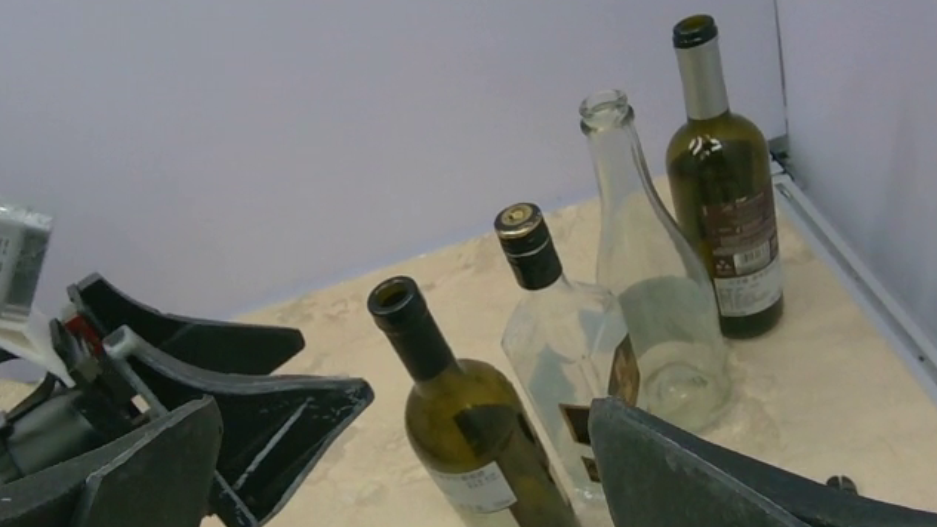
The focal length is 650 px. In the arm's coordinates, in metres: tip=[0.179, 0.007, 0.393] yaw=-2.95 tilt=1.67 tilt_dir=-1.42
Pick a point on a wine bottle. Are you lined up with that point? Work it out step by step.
Wine bottle: at (469, 432)
Spot straight below the gripper: below the picture
Offset right in the picture ≈ -0.042 m
Offset up in the picture ≈ 0.143 m
Picture right, in the arm's axes = (cos(yaw), sin(yaw)) = (cos(-2.95), sin(-2.95)) = (-0.982, -0.190)
Picture up, in the arm's axes = (-sin(yaw), cos(yaw)) = (0.190, -0.982)
Move = offset right × picture right + offset up × picture up = -0.042 × (-0.982, -0.190) + 0.143 × (0.190, -0.982) = (0.068, -0.132) m
New position = tip + move = (0.179, 0.007) + (0.068, -0.132) = (0.247, -0.125) m
Length of the move = √(0.068² + (-0.132)²) = 0.148 m
Lined up (within 0.02 m)? 0.148 ≥ 0.02, so no
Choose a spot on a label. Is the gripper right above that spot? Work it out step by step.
Label: at (478, 493)
Spot straight below the gripper: below the picture
Offset right in the picture ≈ -0.054 m
Offset up in the picture ≈ 0.133 m
Picture right, in the arm's axes = (cos(yaw), sin(yaw)) = (cos(-2.95), sin(-2.95)) = (-0.982, -0.190)
Picture up, in the arm's axes = (-sin(yaw), cos(yaw)) = (0.190, -0.982)
Move = offset right × picture right + offset up × picture up = -0.054 × (-0.982, -0.190) + 0.133 × (0.190, -0.982) = (0.078, -0.120) m
New position = tip + move = (0.179, 0.007) + (0.078, -0.120) = (0.257, -0.113) m
Length of the move = √(0.078² + (-0.120)²) = 0.143 m
Lined up (within 0.02 m)? 0.143 ≥ 0.02, so no
